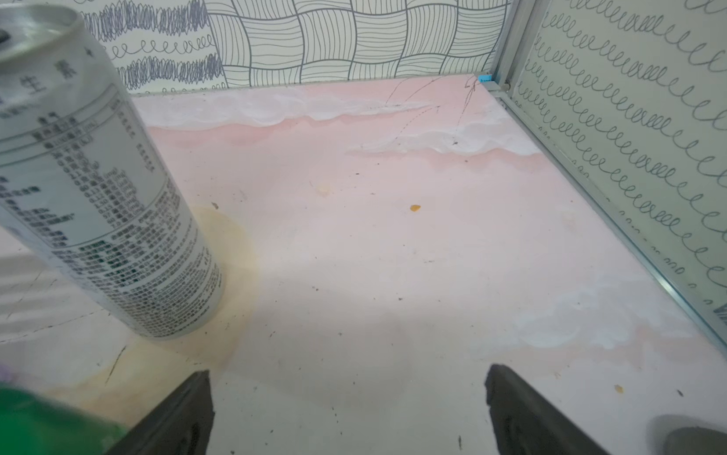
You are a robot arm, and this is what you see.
- pixel column 481, row 405/pixel column 426, row 322 farther from lens: pixel column 426, row 322
- deeper object, pixel column 89, row 337 vs pixel column 290, row 56: pixel column 290, row 56
- sensor-to-pixel column 86, row 199 distance (centimeters): 9
- depth excess of pixel column 583, row 104 over pixel column 311, row 313 (centimeters): 16
- Euclidean distance pixel column 290, row 56 to pixel column 426, row 322 (centimeters): 36
